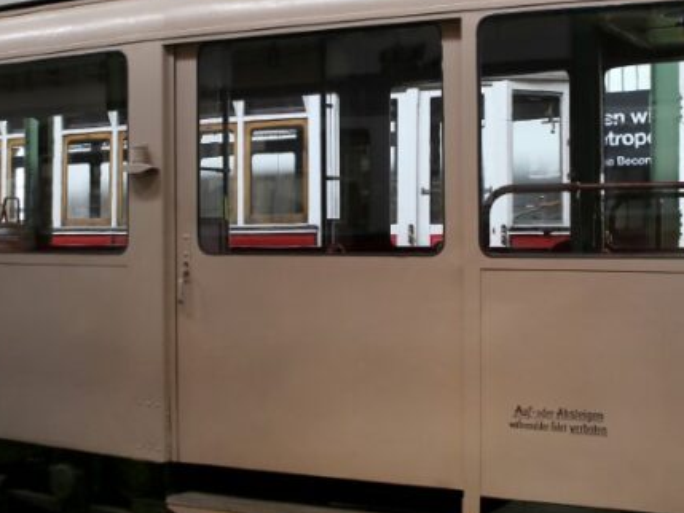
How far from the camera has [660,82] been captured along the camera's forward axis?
4.37m

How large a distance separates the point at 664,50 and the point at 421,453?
1919 millimetres

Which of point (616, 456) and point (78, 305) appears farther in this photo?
point (78, 305)

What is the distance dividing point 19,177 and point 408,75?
2.20m

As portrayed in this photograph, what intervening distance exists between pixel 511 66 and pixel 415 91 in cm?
42

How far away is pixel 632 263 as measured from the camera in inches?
168

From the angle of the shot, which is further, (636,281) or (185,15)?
(185,15)

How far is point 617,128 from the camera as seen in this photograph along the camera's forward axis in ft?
14.2

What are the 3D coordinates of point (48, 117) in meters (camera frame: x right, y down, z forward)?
(-1.52, -0.72, 5.44)

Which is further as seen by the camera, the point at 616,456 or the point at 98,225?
the point at 98,225

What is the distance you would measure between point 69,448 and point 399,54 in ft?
8.49

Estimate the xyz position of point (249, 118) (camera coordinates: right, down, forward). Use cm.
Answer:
(-43, -65, 499)

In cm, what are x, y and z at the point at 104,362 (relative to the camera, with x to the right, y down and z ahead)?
(-117, 52, 529)

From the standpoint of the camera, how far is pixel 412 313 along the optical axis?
4621 mm

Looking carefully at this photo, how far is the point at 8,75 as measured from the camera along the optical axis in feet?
18.3

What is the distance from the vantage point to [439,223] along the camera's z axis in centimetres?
460

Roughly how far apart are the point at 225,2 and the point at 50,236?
1534 millimetres

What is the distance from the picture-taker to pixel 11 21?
5.62m

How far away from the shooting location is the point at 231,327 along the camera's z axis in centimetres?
499

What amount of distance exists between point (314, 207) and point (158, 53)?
1.10 meters

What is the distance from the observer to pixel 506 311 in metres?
4.45
